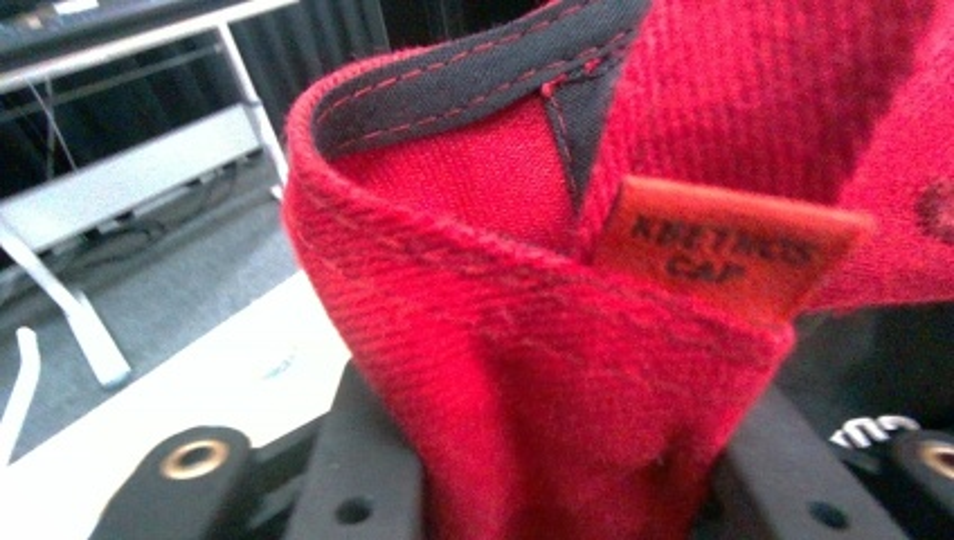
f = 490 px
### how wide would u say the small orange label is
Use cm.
I'd put it at 1.3 centimeters.

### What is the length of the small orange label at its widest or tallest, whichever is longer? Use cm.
Somewhere around 2.2 centimeters.

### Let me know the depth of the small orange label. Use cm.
I'd estimate 5.0 centimeters.

